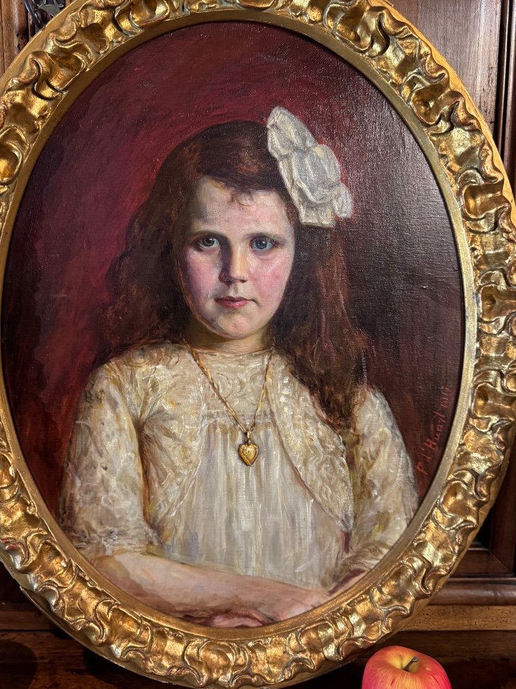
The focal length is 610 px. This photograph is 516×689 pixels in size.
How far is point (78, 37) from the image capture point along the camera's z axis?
765mm

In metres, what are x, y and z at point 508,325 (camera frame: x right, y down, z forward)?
(0.34, -0.03, 0.86)

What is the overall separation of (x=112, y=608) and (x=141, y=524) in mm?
113

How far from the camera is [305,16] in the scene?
80 cm

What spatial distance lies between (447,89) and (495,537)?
70cm

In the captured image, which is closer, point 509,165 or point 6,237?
point 6,237

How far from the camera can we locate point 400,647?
863 mm

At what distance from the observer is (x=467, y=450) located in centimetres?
88

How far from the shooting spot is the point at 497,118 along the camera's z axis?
0.93 metres

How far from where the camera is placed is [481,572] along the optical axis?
103 centimetres

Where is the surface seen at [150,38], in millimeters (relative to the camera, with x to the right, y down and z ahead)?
(-141, -401, 789)

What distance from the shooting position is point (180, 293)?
2.74 ft

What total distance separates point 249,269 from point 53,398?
1.06 ft

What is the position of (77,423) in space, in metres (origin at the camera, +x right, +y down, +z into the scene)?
(-0.25, 0.11, 0.85)

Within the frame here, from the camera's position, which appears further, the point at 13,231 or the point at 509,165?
the point at 509,165

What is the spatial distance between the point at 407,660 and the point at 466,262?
0.54 m

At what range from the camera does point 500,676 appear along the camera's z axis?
0.94m

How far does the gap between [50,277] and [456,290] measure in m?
0.56

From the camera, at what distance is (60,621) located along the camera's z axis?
2.70 ft

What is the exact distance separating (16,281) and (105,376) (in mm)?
176
